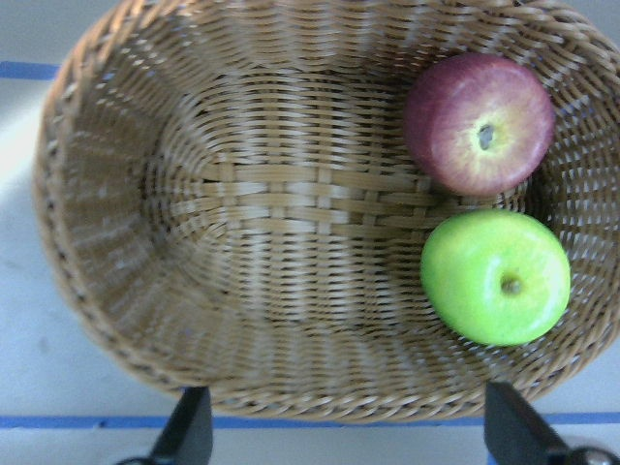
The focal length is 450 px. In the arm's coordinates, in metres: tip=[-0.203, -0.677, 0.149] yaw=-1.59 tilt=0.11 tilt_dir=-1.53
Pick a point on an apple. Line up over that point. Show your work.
Apple: pixel (479, 118)
Spot straight below the gripper: (305, 294)
Gap right in the image ≈ 0.082 m
Gap up in the image ≈ 0.106 m
Image right, in the arm's axes = (cos(yaw), sin(yaw)) = (cos(-1.59), sin(-1.59)) = (-0.019, -1.000)
Image up, in the arm's axes = (-sin(yaw), cos(yaw)) = (1.000, -0.019)
Move = gap right × image right + gap up × image up = 0.082 × (-0.019, -1.000) + 0.106 × (1.000, -0.019) = (0.104, -0.084) m
Target = tip + move = (-0.203, -0.677) + (0.104, -0.084) = (-0.099, -0.761) m
Distance to move = √(0.104² + (-0.084)²) = 0.134 m
Already lined up (within 0.02 m)? 0.134 ≥ 0.02, so no
